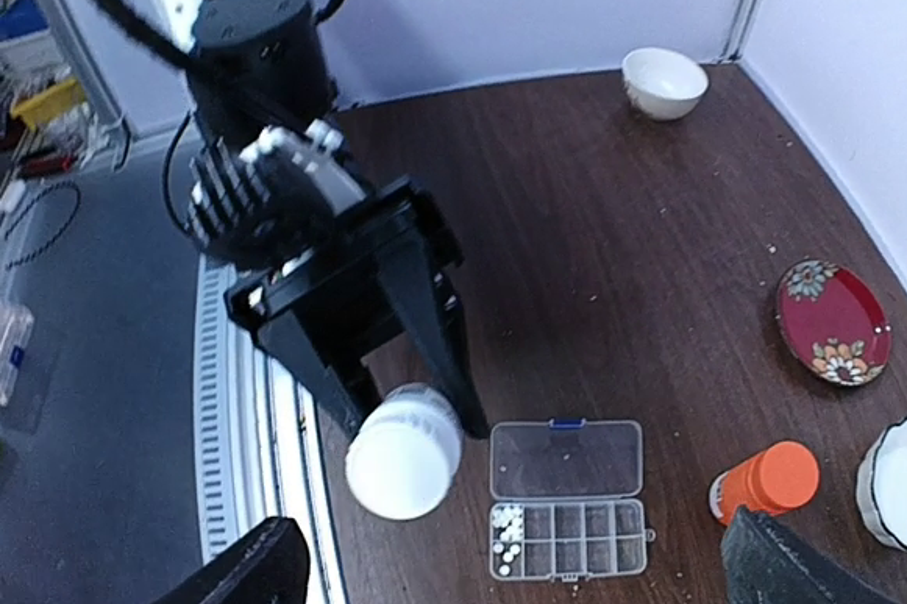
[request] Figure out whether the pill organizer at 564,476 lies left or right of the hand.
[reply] right
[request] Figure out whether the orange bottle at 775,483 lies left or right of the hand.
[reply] right
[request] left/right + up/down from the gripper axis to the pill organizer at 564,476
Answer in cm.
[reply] right 4.6, then down 25.0
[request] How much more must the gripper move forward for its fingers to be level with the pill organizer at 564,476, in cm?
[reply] 26.1
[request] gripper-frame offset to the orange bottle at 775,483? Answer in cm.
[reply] right 19.1, then down 18.6, then forward 17.6
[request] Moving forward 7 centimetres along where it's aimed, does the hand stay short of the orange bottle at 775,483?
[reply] yes
